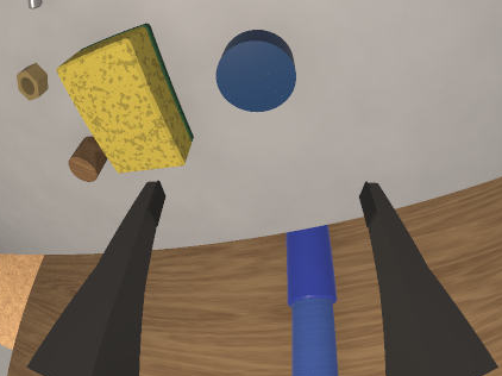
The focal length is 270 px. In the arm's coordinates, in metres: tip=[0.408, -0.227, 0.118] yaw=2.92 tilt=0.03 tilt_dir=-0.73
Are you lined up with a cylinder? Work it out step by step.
Cylinder: pixel (256, 71)
Where the gripper would land: (266, 97)
Error right in the image ~ -0.005 m
Error up in the image ~ 0.029 m
Image right, in the arm's axes = (cos(yaw), sin(yaw)) = (cos(2.92), sin(2.92)) = (-0.976, 0.220)
Image up, in the arm's axes = (-sin(yaw), cos(yaw)) = (-0.220, -0.976)
Move = error right * image right + error up * image up = -0.005 * (-0.976, 0.220) + 0.029 * (-0.220, -0.976) = (-0.002, -0.029) m
Target = tip + move = (0.408, -0.227) + (-0.002, -0.029) = (0.406, -0.256) m
Length of the move = sqrt((-0.002)**2 + (-0.029)**2) = 0.029 m
Lined up (within 0.02 m)? 0.029 >= 0.02, so no
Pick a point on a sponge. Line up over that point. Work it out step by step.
Sponge: pixel (129, 101)
Where the gripper would land: (266, 97)
Error right in the image ~ -0.081 m
Error up in the image ~ 0.017 m
Image right, in the arm's axes = (cos(yaw), sin(yaw)) = (cos(2.92), sin(2.92)) = (-0.976, 0.220)
Image up, in the arm's axes = (-sin(yaw), cos(yaw)) = (-0.220, -0.976)
Move = error right * image right + error up * image up = -0.081 * (-0.976, 0.220) + 0.017 * (-0.220, -0.976) = (0.075, -0.034) m
Target = tip + move = (0.408, -0.227) + (0.075, -0.034) = (0.483, -0.261) m
Length of the move = sqrt(0.075**2 + (-0.034)**2) = 0.082 m
Already lined up (within 0.02 m)? 0.082 >= 0.02, so no
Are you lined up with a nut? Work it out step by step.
Nut: pixel (36, 77)
Where the gripper would land: (266, 97)
Error right in the image ~ -0.177 m
Error up in the image ~ 0.034 m
Image right, in the arm's axes = (cos(yaw), sin(yaw)) = (cos(2.92), sin(2.92)) = (-0.976, 0.220)
Image up, in the arm's axes = (-sin(yaw), cos(yaw)) = (-0.220, -0.976)
Move = error right * image right + error up * image up = -0.177 * (-0.976, 0.220) + 0.034 * (-0.220, -0.976) = (0.165, -0.072) m
Target = tip + move = (0.408, -0.227) + (0.165, -0.072) = (0.573, -0.299) m
Length of the move = sqrt(0.165**2 + (-0.072)**2) = 0.180 m
Lined up (within 0.02 m)? 0.180 >= 0.02, so no
